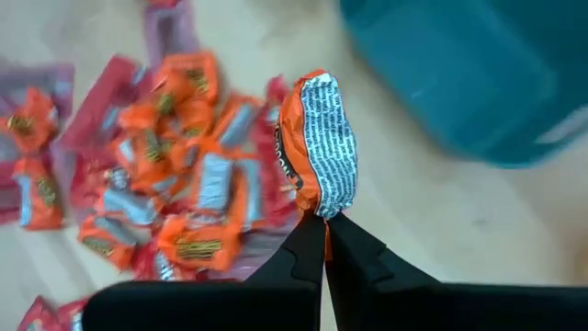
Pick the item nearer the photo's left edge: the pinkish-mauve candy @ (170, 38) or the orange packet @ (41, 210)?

the orange packet

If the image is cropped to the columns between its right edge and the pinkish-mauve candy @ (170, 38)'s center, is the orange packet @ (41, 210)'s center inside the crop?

no

